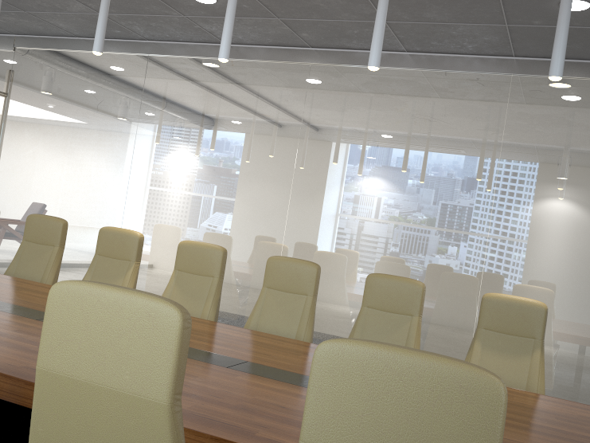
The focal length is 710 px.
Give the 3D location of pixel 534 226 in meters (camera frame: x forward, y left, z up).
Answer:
(6.47, -2.16, -0.05)

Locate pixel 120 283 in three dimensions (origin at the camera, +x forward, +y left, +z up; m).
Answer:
(5.83, 1.45, -0.51)

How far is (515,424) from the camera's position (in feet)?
10.9

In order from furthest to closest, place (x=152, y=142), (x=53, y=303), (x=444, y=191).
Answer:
1. (x=152, y=142)
2. (x=444, y=191)
3. (x=53, y=303)

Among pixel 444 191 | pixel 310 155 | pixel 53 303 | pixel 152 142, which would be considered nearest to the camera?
pixel 53 303

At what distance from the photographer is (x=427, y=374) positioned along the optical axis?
5.09 feet

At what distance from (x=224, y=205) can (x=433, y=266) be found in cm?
230

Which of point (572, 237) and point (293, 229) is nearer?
point (572, 237)

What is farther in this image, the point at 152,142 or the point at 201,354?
the point at 152,142

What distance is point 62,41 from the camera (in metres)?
8.46

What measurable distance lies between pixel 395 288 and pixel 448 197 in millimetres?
1960

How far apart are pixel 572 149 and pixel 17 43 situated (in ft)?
21.6

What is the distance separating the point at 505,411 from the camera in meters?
1.50

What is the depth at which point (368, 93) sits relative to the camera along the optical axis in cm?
710

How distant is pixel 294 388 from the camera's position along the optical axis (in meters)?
3.30

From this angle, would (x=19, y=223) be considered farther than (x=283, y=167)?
Yes

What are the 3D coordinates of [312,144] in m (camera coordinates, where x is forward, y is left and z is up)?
(7.27, -0.18, 0.79)

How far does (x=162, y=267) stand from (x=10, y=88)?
3.17 m

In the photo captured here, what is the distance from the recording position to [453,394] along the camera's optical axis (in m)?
1.53

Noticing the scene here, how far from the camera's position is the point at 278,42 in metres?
7.28

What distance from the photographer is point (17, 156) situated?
28.3 ft

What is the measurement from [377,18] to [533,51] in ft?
8.98

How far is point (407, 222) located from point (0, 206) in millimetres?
5093
